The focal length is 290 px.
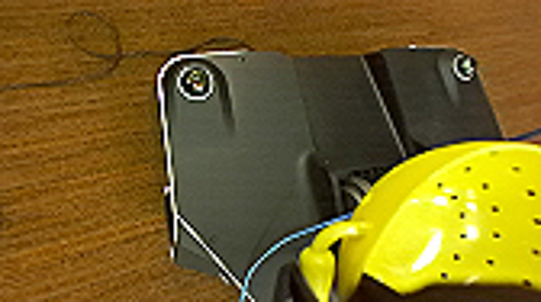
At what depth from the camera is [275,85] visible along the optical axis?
1.579 ft

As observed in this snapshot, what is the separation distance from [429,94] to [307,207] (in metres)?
0.352

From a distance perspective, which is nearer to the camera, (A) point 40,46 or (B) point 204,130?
(B) point 204,130

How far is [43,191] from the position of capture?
2.053 ft

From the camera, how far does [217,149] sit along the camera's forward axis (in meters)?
0.430

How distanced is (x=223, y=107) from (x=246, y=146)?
6.9 cm

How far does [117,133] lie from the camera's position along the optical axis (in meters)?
0.677

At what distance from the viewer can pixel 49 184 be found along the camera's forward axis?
0.630m

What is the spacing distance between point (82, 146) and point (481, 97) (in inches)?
34.14

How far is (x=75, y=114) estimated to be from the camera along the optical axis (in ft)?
2.168

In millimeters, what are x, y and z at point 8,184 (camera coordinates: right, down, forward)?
(-550, 71, 611)

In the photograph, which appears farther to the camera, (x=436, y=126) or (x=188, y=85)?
(x=436, y=126)

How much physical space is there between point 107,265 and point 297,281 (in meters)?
0.666

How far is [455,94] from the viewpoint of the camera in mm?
586

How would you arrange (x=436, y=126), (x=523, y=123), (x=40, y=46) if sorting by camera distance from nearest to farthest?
(x=436, y=126) < (x=40, y=46) < (x=523, y=123)

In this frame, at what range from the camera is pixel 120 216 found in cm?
65.5

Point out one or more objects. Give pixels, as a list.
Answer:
- pale yellow bowl (452, 216)

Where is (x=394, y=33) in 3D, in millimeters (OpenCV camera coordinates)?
(401, -382, 945)
